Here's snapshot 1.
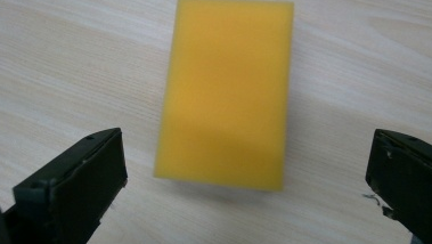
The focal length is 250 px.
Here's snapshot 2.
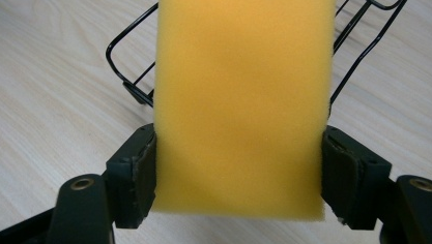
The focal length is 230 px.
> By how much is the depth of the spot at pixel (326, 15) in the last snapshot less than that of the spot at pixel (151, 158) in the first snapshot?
8.2 centimeters.
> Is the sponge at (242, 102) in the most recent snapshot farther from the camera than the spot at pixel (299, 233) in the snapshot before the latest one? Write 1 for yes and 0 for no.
0
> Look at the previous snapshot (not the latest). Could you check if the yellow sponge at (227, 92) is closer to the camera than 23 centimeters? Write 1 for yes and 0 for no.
1
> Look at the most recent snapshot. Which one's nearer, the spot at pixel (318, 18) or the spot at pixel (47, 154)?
The spot at pixel (318, 18).
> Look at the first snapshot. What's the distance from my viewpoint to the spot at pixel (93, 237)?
~16.3 centimeters.
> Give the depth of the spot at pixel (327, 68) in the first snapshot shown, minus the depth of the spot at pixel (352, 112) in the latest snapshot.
-3.7 centimeters.
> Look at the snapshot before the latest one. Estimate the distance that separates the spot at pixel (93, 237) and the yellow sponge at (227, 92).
~12.9 centimeters.
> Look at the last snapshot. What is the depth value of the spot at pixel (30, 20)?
~23.3 centimeters.
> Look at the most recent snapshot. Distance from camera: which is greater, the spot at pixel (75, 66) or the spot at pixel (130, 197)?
The spot at pixel (75, 66).
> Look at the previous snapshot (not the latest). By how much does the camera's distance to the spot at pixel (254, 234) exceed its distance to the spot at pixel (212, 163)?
~2.3 centimeters.
